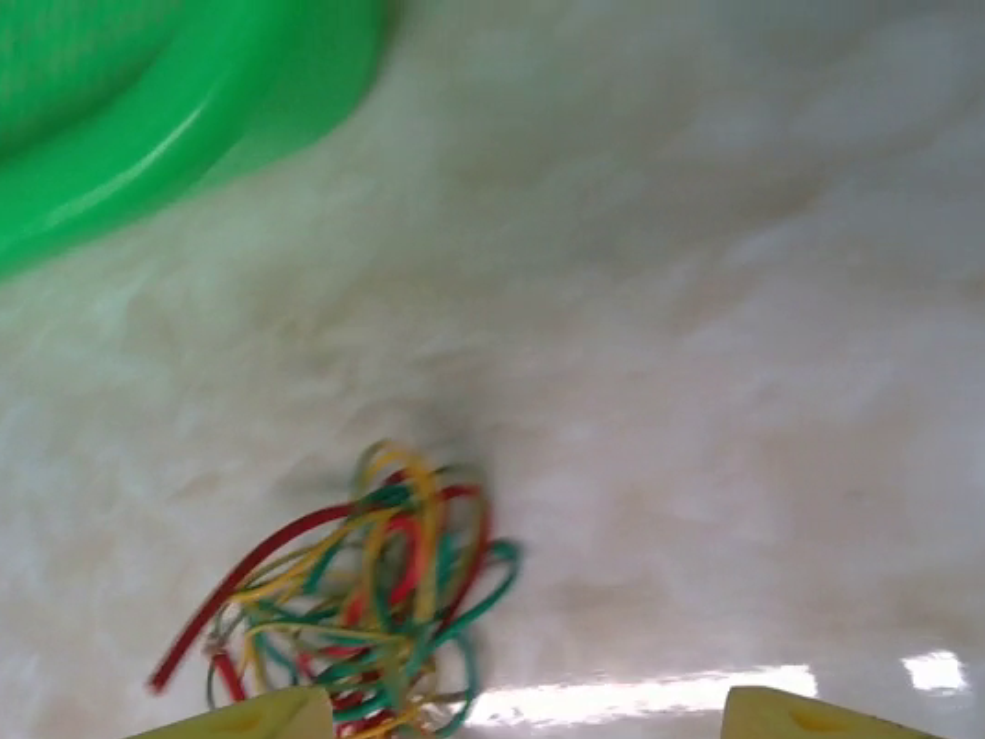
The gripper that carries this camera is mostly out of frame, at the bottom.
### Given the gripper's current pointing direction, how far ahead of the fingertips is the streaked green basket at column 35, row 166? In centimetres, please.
6 centimetres forward.

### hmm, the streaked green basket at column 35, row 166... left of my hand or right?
For the streaked green basket at column 35, row 166, it's left.

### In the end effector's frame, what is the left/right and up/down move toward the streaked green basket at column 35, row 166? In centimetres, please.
It's 8 centimetres left and 6 centimetres up in the gripper's frame.

